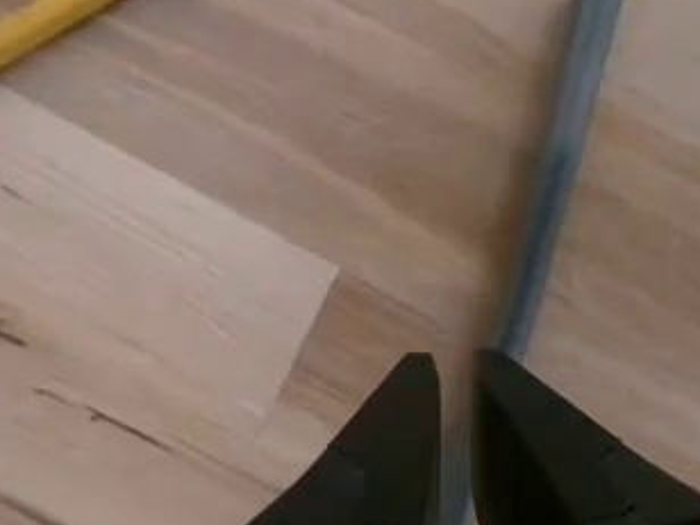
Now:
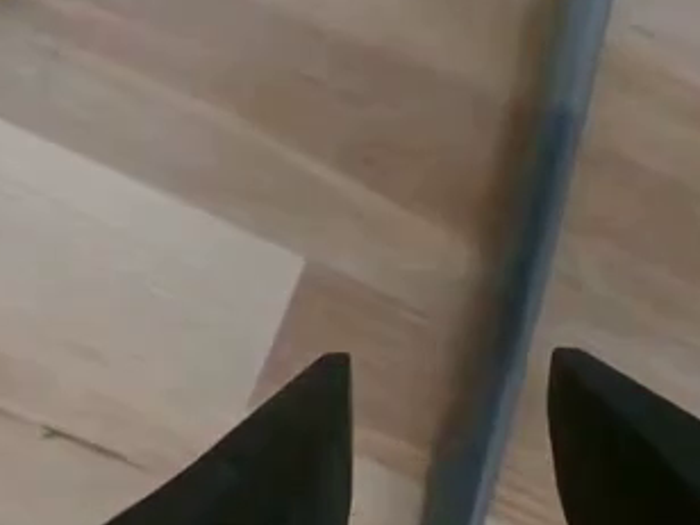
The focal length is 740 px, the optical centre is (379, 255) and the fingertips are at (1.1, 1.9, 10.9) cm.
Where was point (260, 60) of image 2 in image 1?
[312, 96]
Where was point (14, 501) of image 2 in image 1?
[57, 479]
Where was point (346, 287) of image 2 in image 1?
[371, 295]
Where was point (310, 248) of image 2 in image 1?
[343, 260]
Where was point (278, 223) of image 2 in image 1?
[316, 236]
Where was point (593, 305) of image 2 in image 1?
[582, 322]
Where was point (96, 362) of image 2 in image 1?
[142, 352]
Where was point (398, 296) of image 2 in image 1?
[416, 306]
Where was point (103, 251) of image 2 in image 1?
[162, 252]
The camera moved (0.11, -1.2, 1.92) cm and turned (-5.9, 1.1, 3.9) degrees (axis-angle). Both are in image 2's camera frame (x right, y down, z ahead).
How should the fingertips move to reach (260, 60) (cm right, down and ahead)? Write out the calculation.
In image 1: (312, 96)
Lens distortion: small
Corrected for the turn = (312, 96) rotated by (5.9, -1.1, -3.9) degrees = (282, 19)
Disparity in y = 19 - 60 = -41 px
Pixels from centre = 19 - 255 = -236 px
Depth = (focal length × move down - pixels from centre × move ahead) / disparity = (740 × (-1.2) - (-236) × 1.92) / (-41) = (-888 - (-453.12)) / (-41) = -434.88 / (-41) = 10.6 cm
Right of the camera = (x - centre x) × depth / focal length = (260 - 379) × 10.6 / 740 = -1.7 cm
Down from the camera = (y - centre y) × depth / focal length = (60 - 255) × 10.6 / 740 = -2.8 cm
Offset = (right, down, depth) - fingertips = (-1.7, -2.8, 10.6) - (1.1, 1.9, 10.9) = (-2.8, -4.7, -0.3) cm
Between the fingers? no
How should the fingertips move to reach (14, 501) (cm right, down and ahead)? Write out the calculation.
In image 1: (57, 479)
Lens distortion: small
Corrected for the turn = (57, 479) rotated by (5.9, -1.1, -3.9) degrees = (62, 421)
Disparity in y = 421 - 501 = -80 px
Pixels from centre = 421 - 255 = 166 px
Depth = (focal length × move down - pixels from centre × move ahead) / disparity = (740 × (-1.2) - 166 × 1.92) / (-80) = (-888 - 318.72) / (-80) = -1206.72 / (-80) = 15.1 cm
Right of the camera = (x - centre x) × depth / focal length = (14 - 379) × 15.1 / 740 = -7.4 cm
Down from the camera = (y - centre y) × depth / focal length = (501 - 255) × 15.1 / 740 = 5.0 cm
Offset = (right, down, depth) - fingertips = (-7.4, 5.0, 15.1) - (1.1, 1.9, 10.9) = (-8.5, 3.1, 4.2) cm
Between the fingers? no
